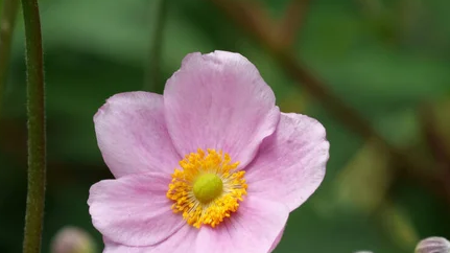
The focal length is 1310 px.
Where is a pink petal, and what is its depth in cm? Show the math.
Position in the image: (219, 106)
Opposite edges: (167, 82), (273, 131)
Apparent size = √((273 − 167)² + (131 − 82)²) = 117 px
Real size ≈ 2.7 cm
Distance = focal length × real size ÷ apparent size = 1310 × 2.7 ÷ 117 = 30.2 cm
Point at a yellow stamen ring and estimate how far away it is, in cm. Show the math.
Position in the image: (207, 187)
Opposite edges: (183, 217), (231, 161)
Apparent size = √((231 − 183)² + (217 − 161)²) = 74 px
Real size ≈ 1.8 cm
Distance = focal length × real size ÷ apparent size = 1310 × 1.8 ÷ 74 = 31.9 cm
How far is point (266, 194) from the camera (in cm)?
30.9
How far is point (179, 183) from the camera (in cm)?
31.9
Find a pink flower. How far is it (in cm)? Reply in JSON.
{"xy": [202, 175], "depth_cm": 31.8}
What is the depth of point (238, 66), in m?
0.303
